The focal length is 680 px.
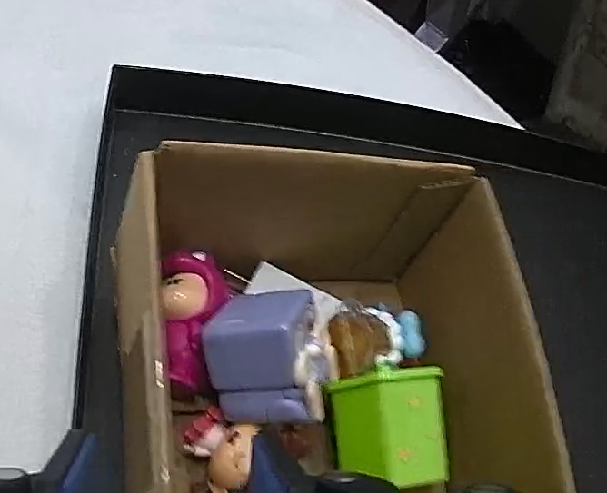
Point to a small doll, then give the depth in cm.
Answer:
(228, 452), 25.3 cm

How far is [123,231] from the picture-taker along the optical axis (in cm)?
25.8

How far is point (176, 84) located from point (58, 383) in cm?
17.8

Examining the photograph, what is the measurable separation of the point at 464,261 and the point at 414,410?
7.3cm

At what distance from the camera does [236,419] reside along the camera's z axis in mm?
258

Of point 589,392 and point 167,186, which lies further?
point 589,392

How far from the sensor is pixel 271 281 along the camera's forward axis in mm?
309

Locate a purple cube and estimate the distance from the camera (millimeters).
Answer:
(260, 352), 250 millimeters

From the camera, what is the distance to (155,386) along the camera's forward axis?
0.205 m

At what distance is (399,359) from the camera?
295 millimetres

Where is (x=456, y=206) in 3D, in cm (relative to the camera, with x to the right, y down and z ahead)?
(7.1, -1.9, 30.5)

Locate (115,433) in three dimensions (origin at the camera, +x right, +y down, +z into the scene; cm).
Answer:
(-7.7, 7.8, 26.6)

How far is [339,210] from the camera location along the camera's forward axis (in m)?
0.296

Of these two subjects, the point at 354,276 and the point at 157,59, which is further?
the point at 157,59

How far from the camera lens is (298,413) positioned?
252 mm

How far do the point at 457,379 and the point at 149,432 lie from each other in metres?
0.151

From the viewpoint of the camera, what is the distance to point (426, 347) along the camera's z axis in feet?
1.040

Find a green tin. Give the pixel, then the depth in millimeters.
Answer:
(387, 425), 258 millimeters

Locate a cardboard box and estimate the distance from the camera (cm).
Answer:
(455, 334), 29.9 cm

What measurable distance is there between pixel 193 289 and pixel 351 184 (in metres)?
0.079

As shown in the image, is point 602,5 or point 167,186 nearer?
point 167,186
